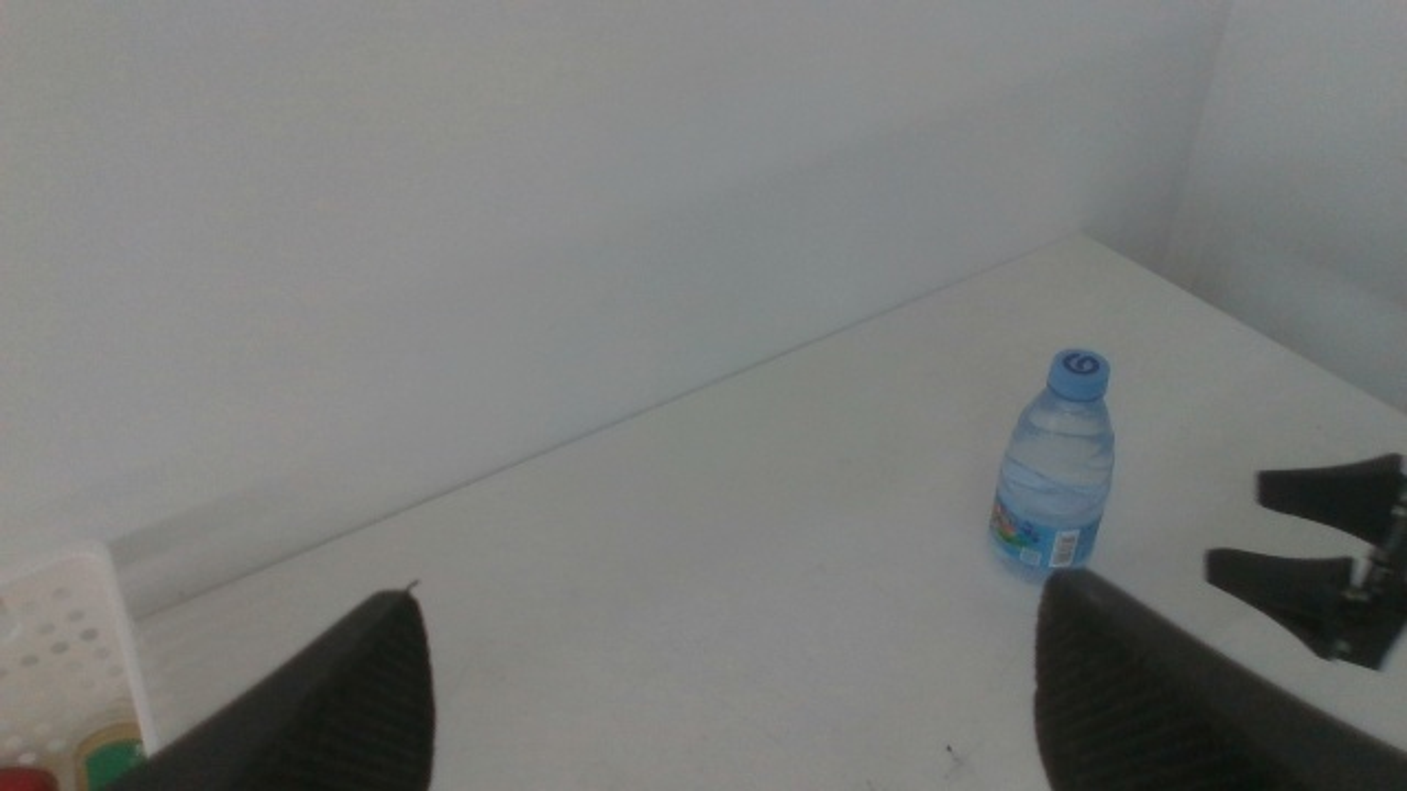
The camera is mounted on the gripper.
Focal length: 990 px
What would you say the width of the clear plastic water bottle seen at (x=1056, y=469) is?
60mm
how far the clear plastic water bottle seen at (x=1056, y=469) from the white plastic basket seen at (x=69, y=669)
557mm
